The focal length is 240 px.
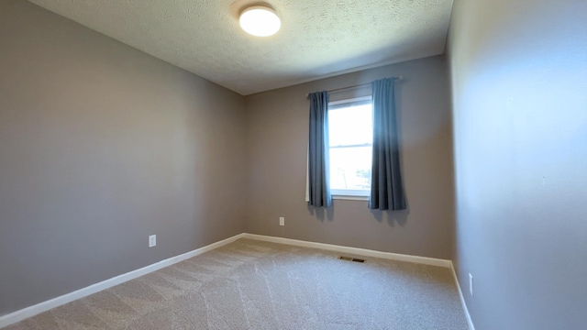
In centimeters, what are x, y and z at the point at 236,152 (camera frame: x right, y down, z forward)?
(-94, -20, 395)

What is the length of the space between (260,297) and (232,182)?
207cm

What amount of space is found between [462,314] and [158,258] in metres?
2.99

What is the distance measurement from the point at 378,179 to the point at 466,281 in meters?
1.36

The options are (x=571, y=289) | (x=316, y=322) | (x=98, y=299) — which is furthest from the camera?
(x=98, y=299)

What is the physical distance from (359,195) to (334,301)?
4.83 feet

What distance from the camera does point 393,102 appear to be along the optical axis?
2.93m

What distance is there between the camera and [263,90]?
3916 mm

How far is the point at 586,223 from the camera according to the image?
52cm

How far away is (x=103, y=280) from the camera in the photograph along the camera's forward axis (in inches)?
89.8

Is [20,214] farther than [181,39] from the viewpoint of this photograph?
No

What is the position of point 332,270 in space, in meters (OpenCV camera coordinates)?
(0.43, 1.17, 2.65)

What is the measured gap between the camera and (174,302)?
2031 mm

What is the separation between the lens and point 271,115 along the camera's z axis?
12.8 feet

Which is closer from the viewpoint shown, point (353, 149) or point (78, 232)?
point (78, 232)

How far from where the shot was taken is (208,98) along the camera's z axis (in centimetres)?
348

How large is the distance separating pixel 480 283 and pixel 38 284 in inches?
124

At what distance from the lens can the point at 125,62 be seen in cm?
252

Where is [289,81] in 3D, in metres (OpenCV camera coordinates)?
(-0.06, -1.24, 3.56)

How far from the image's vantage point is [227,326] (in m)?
1.71

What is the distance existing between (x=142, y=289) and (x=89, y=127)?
1587 millimetres

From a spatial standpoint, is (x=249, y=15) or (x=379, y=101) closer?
(x=249, y=15)

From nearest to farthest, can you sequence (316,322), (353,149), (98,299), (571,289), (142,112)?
(571,289), (316,322), (98,299), (142,112), (353,149)
